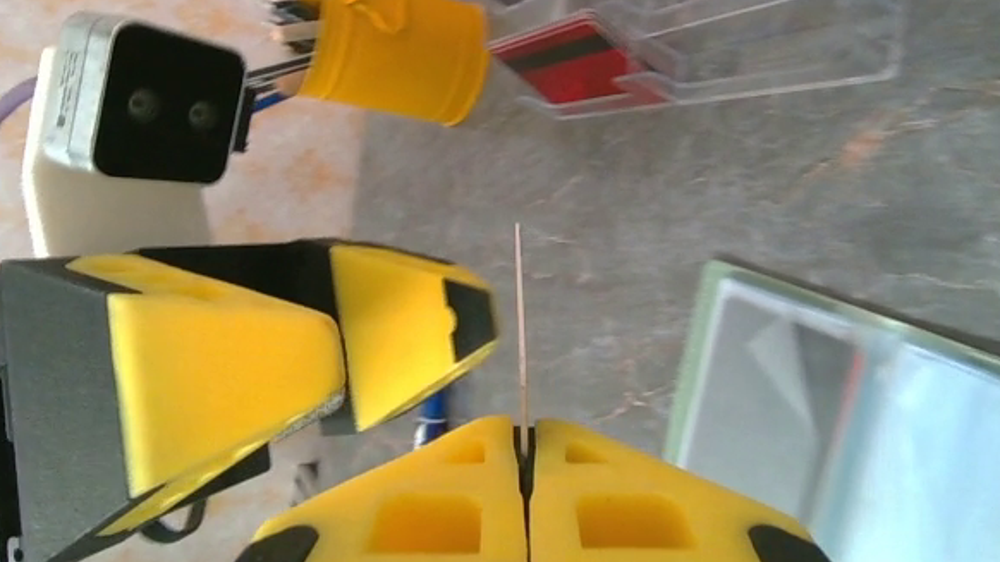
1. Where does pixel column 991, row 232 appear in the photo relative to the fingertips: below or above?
Pixel column 991, row 232 appears above the fingertips in the photo.
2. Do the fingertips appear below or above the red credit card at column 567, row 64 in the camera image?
In the camera image, the fingertips are below the red credit card at column 567, row 64.
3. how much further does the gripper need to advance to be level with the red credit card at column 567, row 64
247 millimetres forward.
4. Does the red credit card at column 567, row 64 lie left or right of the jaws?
Should be right.
